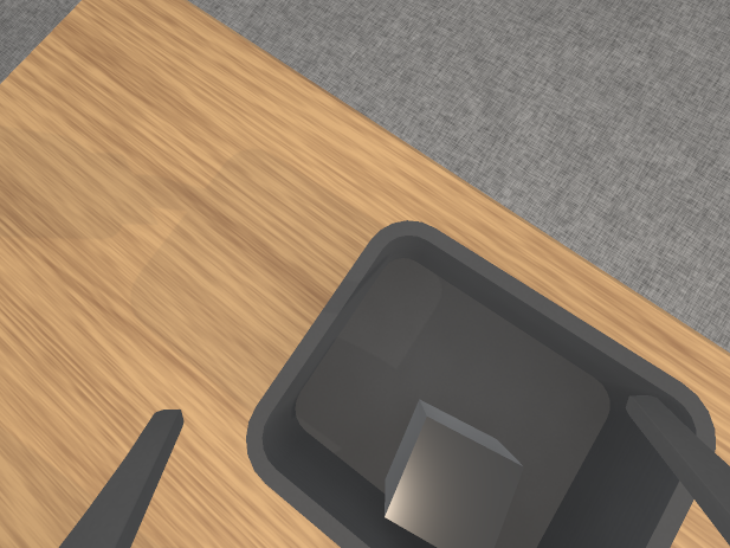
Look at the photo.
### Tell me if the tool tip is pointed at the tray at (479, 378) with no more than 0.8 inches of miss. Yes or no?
no

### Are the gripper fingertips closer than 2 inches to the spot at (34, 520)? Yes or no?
no

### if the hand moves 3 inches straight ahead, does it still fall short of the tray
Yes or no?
no

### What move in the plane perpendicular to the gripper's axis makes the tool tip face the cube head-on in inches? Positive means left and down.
(-0.6, 1.4)

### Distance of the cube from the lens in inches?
4.2

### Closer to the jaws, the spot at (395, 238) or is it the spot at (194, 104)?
spot at (395, 238)

